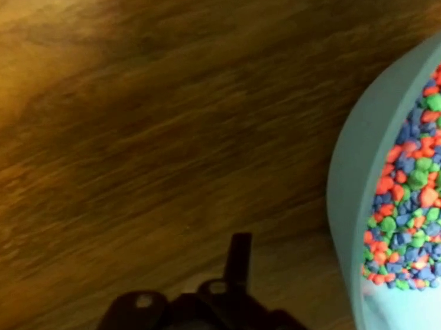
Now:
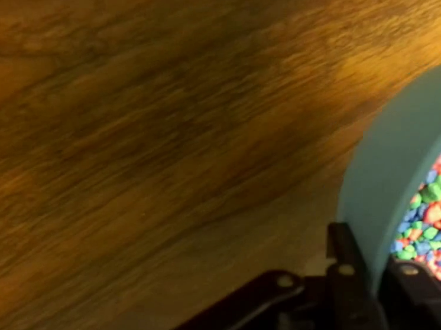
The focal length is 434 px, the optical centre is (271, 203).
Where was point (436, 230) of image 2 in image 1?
moved
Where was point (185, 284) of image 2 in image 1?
hidden
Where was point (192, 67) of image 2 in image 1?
[258, 68]
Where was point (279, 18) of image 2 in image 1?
[363, 21]
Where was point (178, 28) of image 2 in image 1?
[246, 23]
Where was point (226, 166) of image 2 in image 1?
[286, 184]
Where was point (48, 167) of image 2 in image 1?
[89, 164]
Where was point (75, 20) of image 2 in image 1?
[134, 7]
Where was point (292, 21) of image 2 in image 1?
[379, 26]
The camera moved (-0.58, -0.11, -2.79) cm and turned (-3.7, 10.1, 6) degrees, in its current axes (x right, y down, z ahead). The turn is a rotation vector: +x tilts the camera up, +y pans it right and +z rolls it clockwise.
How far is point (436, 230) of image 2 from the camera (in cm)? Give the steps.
Same point in image 1: it moved, so can't triangulate
Depth by eye ≈ 21.5 cm
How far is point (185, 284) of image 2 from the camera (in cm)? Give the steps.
Same point in image 1: hidden, so can't triangulate
Depth by eye ≈ 22.3 cm
